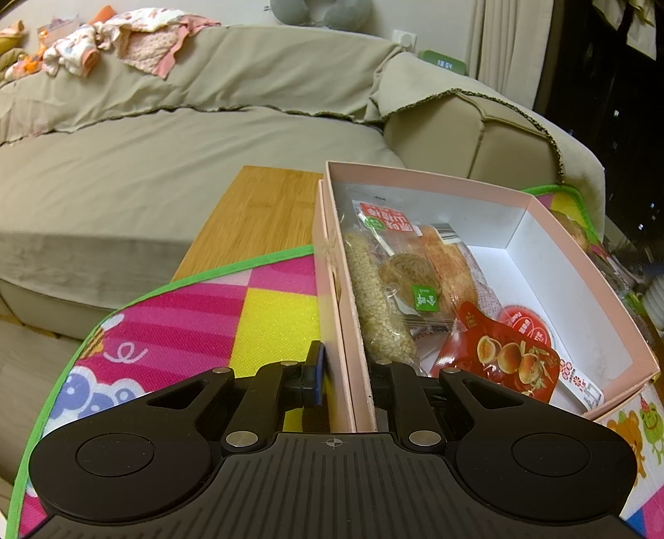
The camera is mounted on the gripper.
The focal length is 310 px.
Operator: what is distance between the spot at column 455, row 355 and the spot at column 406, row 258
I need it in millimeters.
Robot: ~63 millimeters
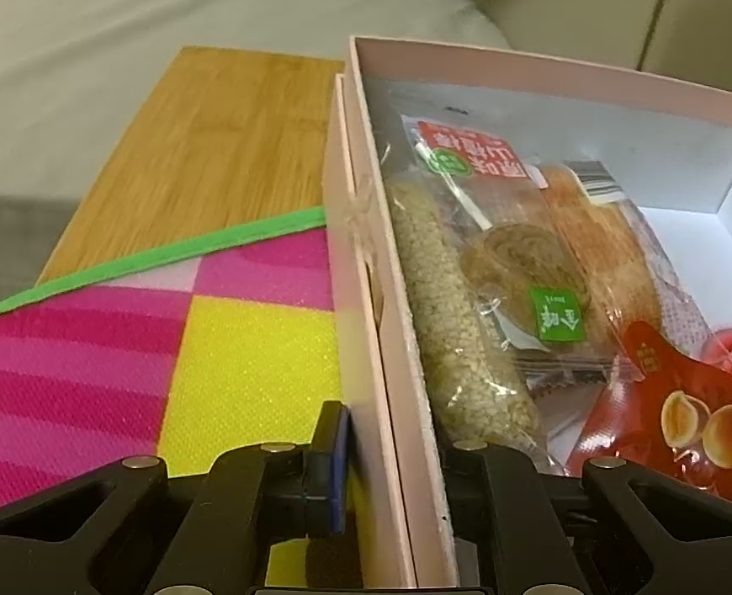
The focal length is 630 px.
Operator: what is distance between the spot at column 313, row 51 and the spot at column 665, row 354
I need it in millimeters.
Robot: ~418 millimeters
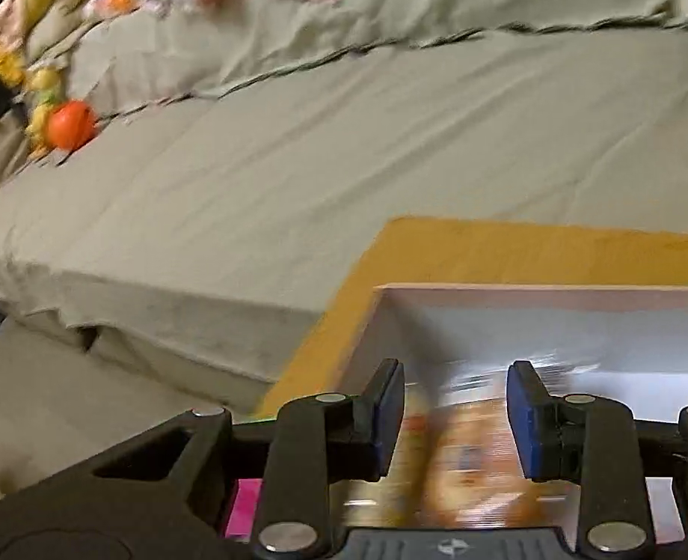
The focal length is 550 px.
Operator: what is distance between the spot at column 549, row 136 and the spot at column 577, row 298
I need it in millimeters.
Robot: ~382 millimeters
